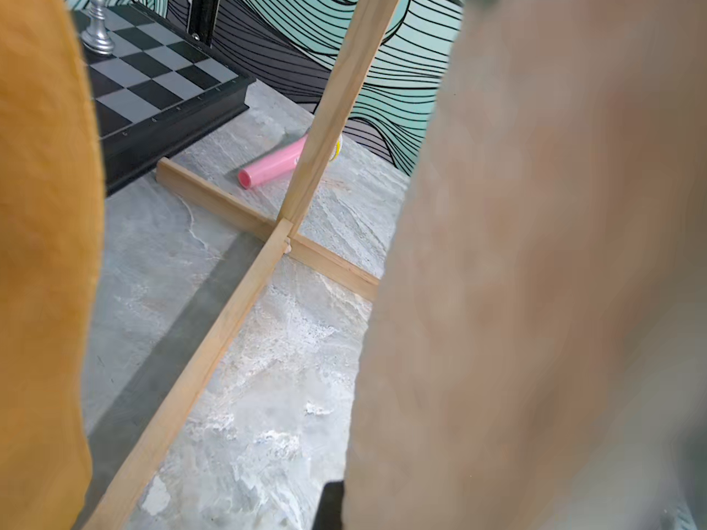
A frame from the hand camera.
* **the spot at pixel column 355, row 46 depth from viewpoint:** 26.5cm
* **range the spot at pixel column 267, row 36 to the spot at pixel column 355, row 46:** 46.8cm
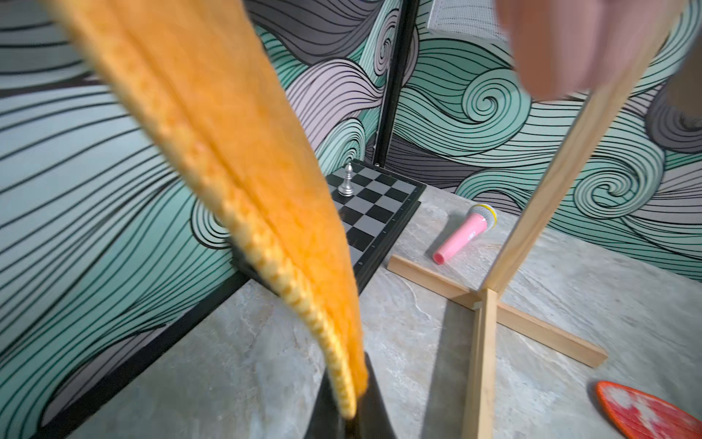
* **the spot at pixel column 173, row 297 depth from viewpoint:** 29.1cm
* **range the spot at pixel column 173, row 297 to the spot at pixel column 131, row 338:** 5.0cm
